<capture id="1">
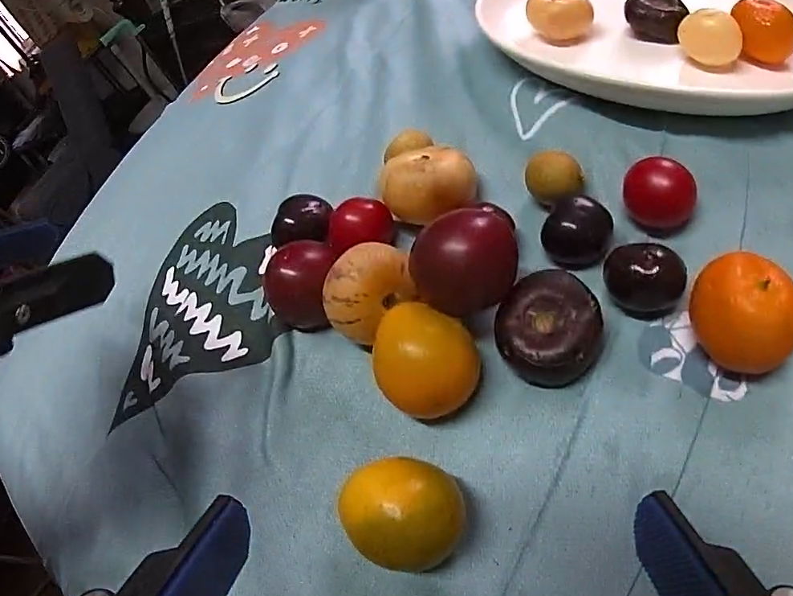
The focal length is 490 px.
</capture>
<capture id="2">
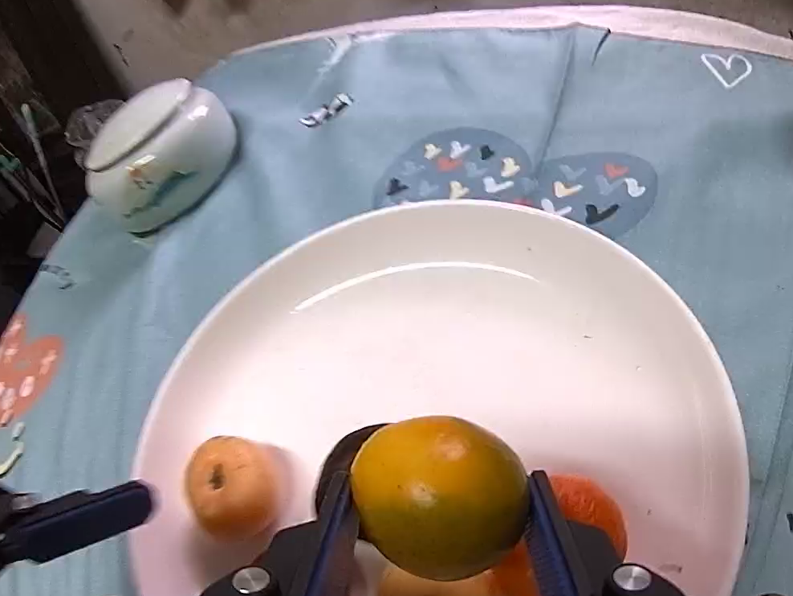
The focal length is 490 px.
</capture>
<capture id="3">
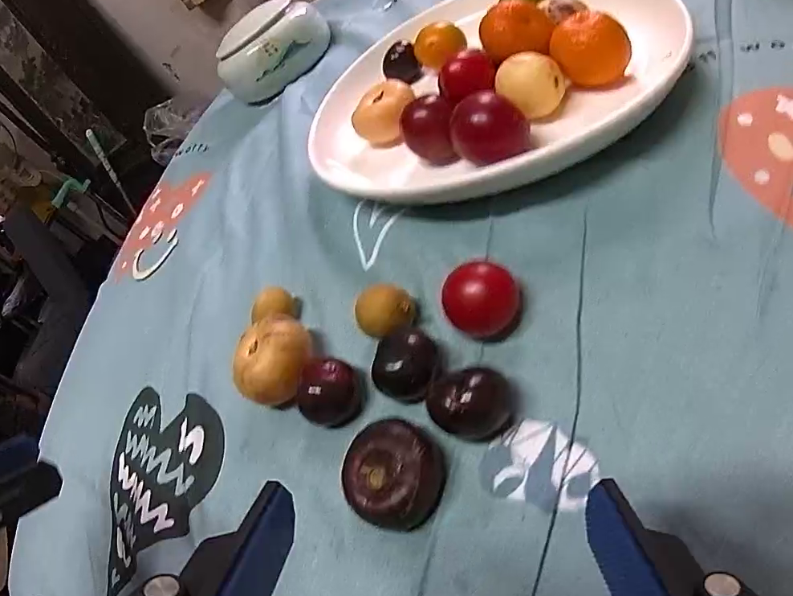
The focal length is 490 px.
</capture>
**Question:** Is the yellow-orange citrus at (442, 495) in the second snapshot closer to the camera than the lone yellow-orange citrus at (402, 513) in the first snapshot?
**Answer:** yep

